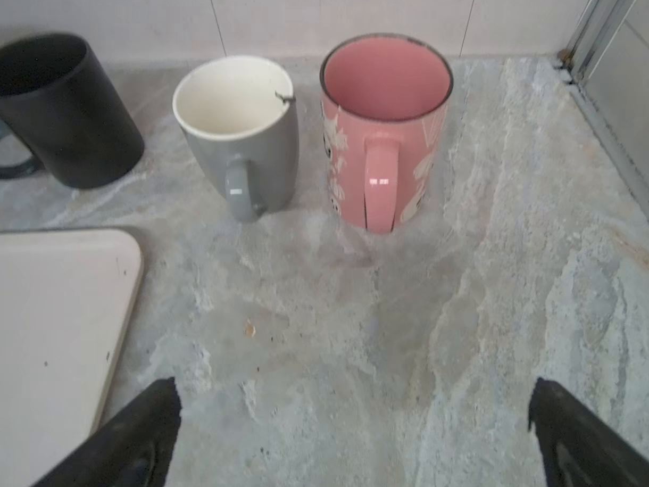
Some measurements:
To get to the black mug at pixel 77,100, must the pink mug at pixel 386,77 move right or left in the picture?
Answer: left
Compared with 10 cm, is the pink mug at pixel 386,77 narrower?
Answer: yes
